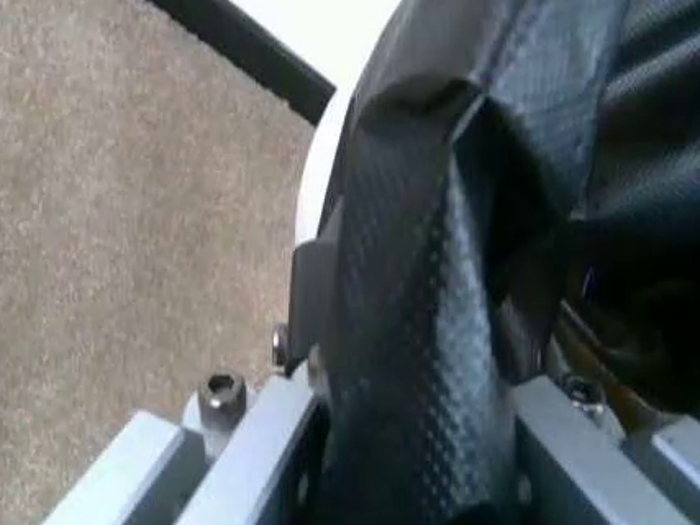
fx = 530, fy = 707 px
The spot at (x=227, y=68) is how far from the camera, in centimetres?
Looks like 55.8 cm.

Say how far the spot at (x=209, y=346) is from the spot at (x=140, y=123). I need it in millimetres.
Estimated: 168 mm.

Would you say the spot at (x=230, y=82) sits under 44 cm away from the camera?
No.

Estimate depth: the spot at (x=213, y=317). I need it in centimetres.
49.4 cm or so.

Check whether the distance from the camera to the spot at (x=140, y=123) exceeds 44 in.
No.

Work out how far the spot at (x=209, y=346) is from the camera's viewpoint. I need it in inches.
Looks like 19.1 in.

